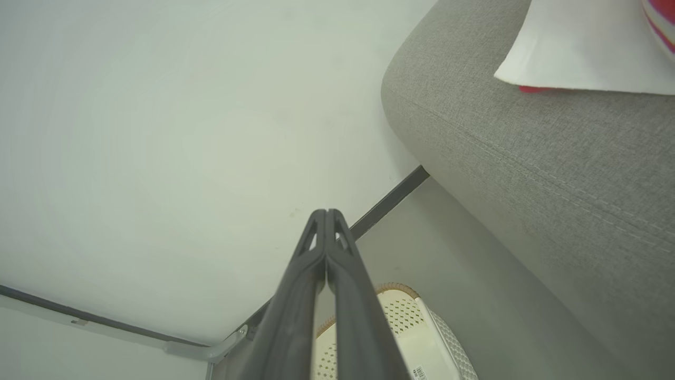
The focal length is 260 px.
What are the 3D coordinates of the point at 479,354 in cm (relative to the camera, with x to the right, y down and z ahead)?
(24.2, 24.9, 44.1)

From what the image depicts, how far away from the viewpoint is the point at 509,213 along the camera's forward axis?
0.730ft

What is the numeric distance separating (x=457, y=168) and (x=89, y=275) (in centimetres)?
94.3

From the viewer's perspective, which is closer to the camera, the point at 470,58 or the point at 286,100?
the point at 470,58

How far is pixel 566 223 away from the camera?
16.7 cm

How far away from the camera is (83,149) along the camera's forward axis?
504mm

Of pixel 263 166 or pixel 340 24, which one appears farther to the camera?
pixel 263 166

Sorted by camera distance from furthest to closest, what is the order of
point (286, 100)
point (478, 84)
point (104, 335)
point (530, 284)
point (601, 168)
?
point (104, 335) → point (286, 100) → point (530, 284) → point (478, 84) → point (601, 168)

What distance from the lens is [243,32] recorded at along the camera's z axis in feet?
1.465

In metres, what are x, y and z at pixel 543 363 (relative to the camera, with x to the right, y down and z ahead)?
(0.306, 0.228, 0.375)

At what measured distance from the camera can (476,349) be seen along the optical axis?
17.61 inches

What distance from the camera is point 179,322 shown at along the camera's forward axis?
888mm

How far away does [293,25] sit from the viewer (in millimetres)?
453

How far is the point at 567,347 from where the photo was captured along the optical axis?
0.365 m

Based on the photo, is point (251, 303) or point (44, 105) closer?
point (44, 105)

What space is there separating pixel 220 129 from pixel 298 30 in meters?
0.242

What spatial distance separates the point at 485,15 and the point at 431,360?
529 millimetres

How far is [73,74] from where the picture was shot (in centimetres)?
42.5

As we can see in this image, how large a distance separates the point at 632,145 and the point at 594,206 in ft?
0.121

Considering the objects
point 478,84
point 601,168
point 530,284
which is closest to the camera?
point 601,168

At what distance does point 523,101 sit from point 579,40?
5.3 centimetres

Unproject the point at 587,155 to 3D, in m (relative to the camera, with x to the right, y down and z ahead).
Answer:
(0.150, -0.032, 0.152)

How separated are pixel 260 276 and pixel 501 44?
31.30 inches
